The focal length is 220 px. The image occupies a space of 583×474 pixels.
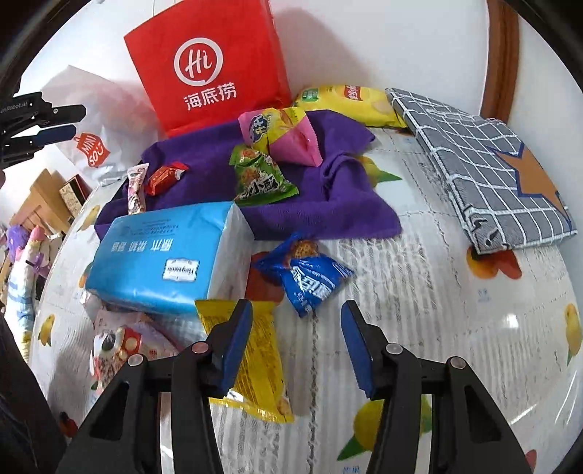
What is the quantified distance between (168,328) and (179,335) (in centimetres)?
1.6

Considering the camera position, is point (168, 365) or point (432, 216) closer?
point (168, 365)

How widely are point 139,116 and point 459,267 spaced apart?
536 millimetres

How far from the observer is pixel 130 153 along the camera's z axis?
1.039 feet

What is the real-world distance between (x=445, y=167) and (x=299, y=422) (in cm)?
26.5

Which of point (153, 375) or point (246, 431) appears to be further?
point (246, 431)

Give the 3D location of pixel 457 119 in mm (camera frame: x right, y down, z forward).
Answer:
(298, -238, 281)

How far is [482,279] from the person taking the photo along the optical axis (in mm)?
148

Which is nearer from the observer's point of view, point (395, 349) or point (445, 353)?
point (395, 349)

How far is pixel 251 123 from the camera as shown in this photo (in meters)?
0.24

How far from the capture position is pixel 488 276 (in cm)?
14.7

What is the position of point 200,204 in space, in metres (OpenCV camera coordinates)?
(-0.074, -0.034, 0.162)

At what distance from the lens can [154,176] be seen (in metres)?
0.28

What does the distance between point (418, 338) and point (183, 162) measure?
1.284 ft

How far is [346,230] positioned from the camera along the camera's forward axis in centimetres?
19.3

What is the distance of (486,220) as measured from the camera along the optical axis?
153mm

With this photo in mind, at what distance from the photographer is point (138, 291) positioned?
0.13 meters
